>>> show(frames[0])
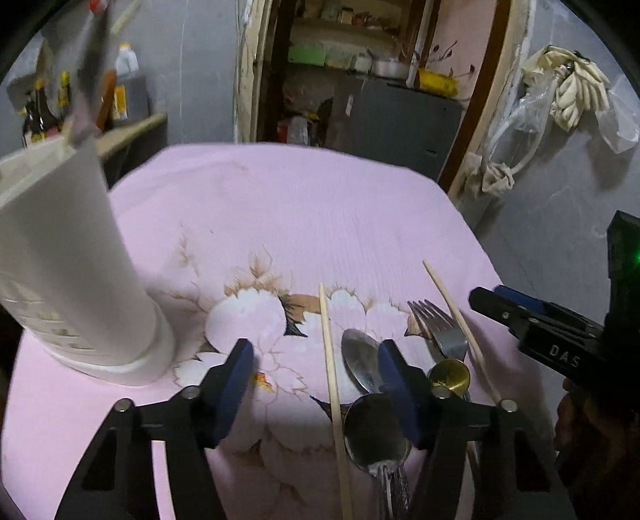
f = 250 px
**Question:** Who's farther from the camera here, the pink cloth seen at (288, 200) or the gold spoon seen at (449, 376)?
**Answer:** pink cloth

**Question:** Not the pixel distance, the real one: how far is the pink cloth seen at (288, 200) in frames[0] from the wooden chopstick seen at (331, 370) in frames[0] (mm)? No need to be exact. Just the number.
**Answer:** 172

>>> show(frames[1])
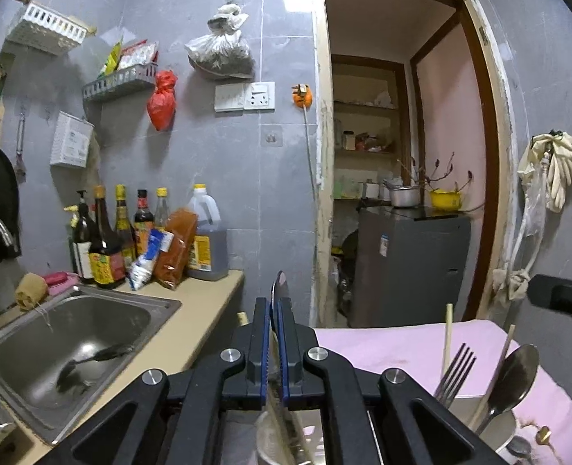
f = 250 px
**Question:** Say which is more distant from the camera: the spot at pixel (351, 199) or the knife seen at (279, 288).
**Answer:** spot at pixel (351, 199)

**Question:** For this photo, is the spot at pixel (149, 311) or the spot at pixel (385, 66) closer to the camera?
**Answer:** spot at pixel (149, 311)

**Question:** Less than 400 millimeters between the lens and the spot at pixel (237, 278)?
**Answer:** no

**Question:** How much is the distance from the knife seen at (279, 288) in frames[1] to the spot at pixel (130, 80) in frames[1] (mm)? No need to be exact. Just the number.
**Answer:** 761

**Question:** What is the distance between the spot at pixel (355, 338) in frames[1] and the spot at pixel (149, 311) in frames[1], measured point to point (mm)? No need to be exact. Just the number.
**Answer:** 412

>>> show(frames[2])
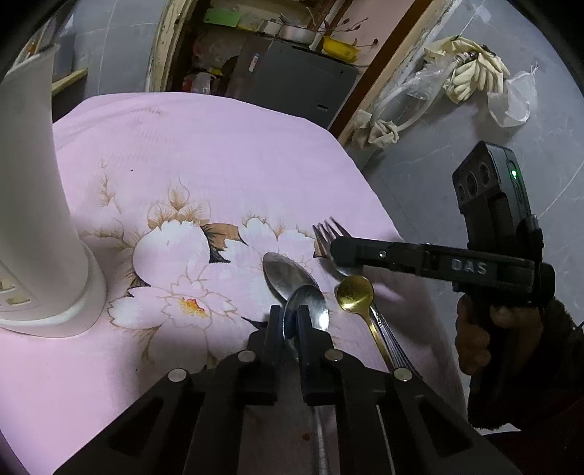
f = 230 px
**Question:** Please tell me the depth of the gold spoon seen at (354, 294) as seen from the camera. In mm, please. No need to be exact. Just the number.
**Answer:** 165

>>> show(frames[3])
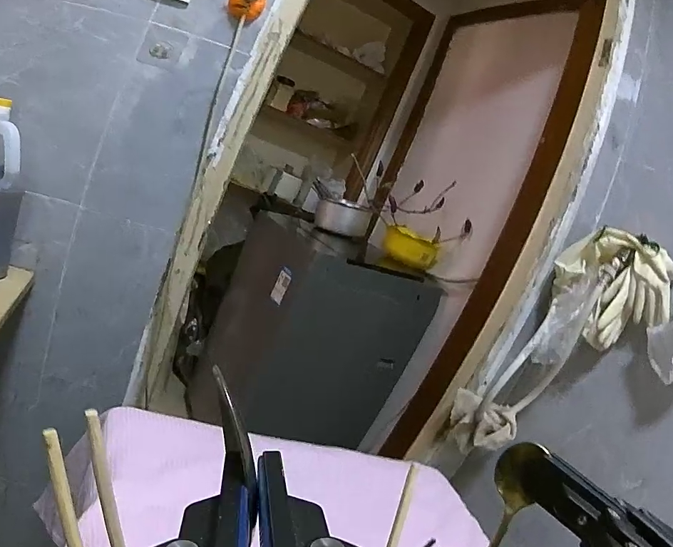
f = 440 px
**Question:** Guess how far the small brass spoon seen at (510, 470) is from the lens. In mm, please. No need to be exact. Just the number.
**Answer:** 168

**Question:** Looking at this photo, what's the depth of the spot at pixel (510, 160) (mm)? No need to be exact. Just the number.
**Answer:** 1336

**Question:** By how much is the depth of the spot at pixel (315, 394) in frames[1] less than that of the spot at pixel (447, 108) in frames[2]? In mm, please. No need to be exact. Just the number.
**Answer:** 420

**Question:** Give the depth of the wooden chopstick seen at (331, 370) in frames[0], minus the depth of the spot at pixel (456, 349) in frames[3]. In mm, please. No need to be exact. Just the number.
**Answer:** -926

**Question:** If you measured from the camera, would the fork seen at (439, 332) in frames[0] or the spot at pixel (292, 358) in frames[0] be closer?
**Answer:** spot at pixel (292, 358) in frames[0]

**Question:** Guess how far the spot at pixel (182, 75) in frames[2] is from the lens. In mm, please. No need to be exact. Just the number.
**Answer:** 937

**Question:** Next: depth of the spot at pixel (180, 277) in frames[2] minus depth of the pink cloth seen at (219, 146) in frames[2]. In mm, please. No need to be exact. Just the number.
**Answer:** -86

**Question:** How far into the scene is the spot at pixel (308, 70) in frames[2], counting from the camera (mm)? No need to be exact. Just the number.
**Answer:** 776

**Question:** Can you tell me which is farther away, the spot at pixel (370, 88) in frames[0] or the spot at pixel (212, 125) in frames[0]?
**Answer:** spot at pixel (370, 88) in frames[0]

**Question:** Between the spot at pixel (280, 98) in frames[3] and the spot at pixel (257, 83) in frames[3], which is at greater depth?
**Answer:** spot at pixel (280, 98) in frames[3]

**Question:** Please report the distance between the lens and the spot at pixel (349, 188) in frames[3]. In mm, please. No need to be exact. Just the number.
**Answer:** 2052

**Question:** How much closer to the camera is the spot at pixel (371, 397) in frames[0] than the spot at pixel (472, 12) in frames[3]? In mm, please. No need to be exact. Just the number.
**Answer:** 1581

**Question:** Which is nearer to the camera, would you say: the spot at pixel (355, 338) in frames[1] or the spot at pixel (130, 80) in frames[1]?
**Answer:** spot at pixel (355, 338) in frames[1]

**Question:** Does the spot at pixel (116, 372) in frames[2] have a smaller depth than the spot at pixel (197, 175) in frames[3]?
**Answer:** yes

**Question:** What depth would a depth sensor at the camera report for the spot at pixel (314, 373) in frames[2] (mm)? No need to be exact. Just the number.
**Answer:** 74

